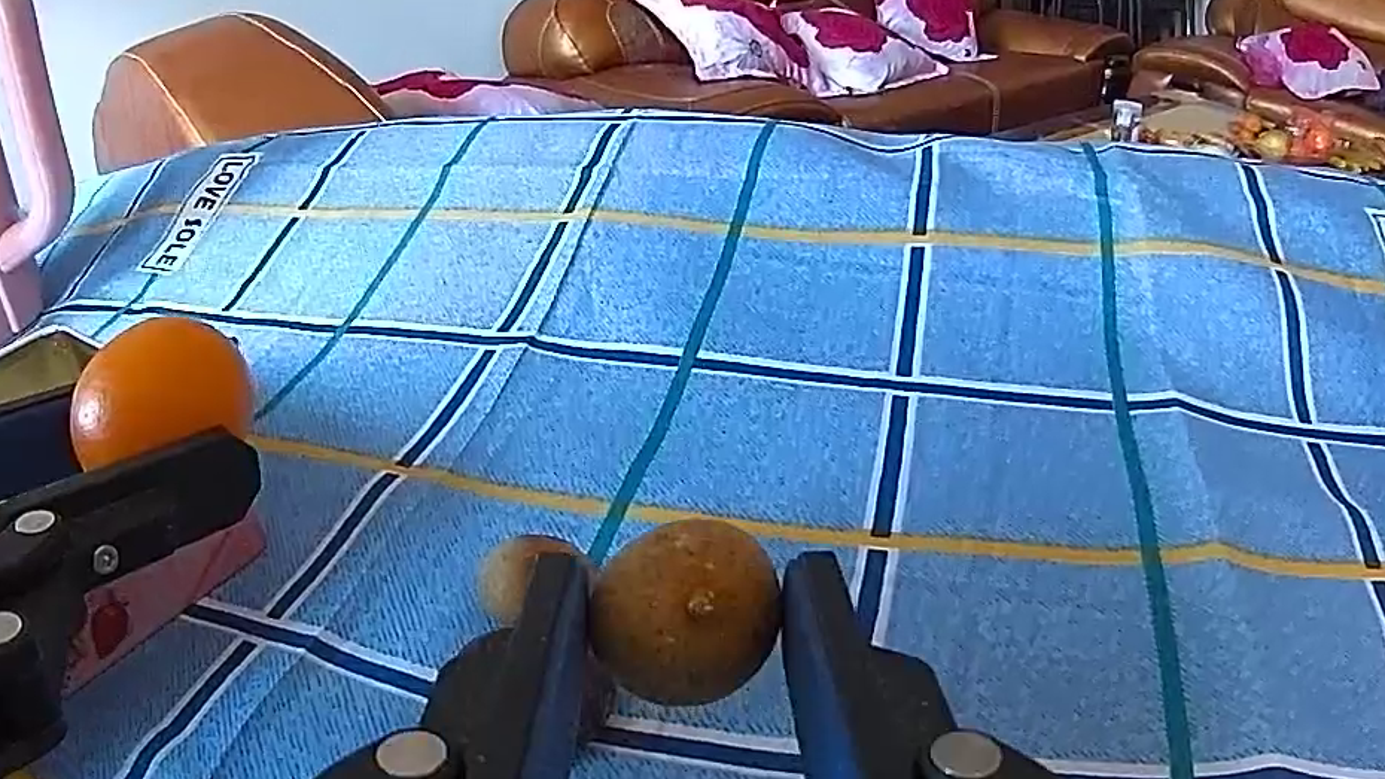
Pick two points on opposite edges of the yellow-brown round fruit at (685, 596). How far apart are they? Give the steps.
True size ≈ 2.4 cm
Endpoints: (685, 522), (685, 705)
Apparent size = 705 - 522 = 183 px
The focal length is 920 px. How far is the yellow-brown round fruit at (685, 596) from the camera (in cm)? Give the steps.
Distance = focal length · true size / apparent size = 920 · 2.4 / 183 = 12.1 cm
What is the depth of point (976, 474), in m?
0.267
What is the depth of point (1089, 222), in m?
0.346
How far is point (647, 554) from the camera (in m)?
0.118
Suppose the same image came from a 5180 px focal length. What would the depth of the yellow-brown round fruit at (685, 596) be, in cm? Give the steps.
Distance = focal length · true size / apparent size = 5180 · 2.4 / 183 = 67.9 cm
